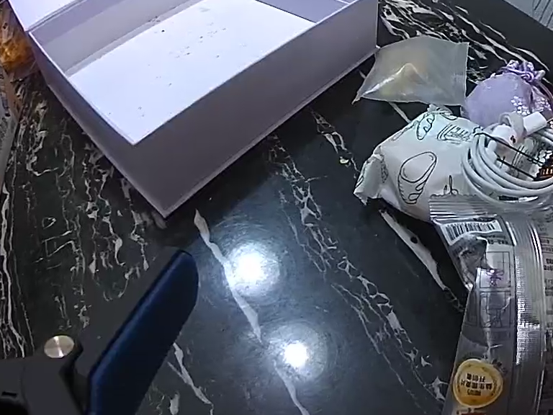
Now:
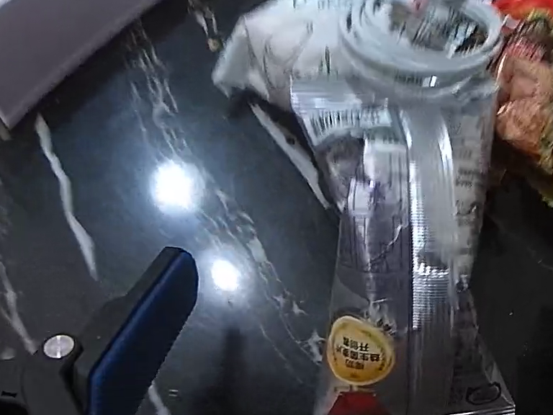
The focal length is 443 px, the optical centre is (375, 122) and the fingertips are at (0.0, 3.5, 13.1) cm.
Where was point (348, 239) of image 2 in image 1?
[474, 307]
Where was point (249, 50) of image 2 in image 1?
[382, 170]
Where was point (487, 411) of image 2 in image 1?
out of view
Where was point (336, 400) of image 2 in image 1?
out of view
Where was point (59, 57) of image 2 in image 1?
[213, 165]
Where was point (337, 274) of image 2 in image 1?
[462, 332]
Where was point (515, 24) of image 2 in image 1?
out of view
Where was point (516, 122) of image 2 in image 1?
out of view
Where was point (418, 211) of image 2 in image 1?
[521, 287]
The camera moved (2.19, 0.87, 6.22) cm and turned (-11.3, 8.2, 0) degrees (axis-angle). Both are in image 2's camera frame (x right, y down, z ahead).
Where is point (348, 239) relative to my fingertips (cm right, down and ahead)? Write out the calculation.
Match in image 1: (474, 307)
Lens distortion: too large to triangulate
Estimated depth ≈ 11.2 cm
Right of the camera = (x − centre x) × depth / focal length = (348 − 375) × 11.2 / 443 = -0.7 cm
Down from the camera = (y − centre y) × depth / focal length = (239 − 122) × 11.2 / 443 = 3.0 cm
Offset = (right, down, depth) − fingertips = (-0.7, 3.0, 11.2) − (0.0, 3.5, 13.1) = (-0.7, -0.5, -1.9) cm
Would the fingertips close on that exact spot? yes
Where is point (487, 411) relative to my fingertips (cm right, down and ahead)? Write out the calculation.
Match in image 1: out of view, so can't triangulate
Estimated depth ≈ 11.8 cm
Right of the camera ≈ 3.6 cm
Down from the camera ≈ 9.4 cm
Offset = (right, down, depth) − fingertips = (3.6, 9.4, 11.8) − (0.0, 3.5, 13.1) = (3.6, 5.9, -1.3) cm
Would the fingertips close on that exact spot? no
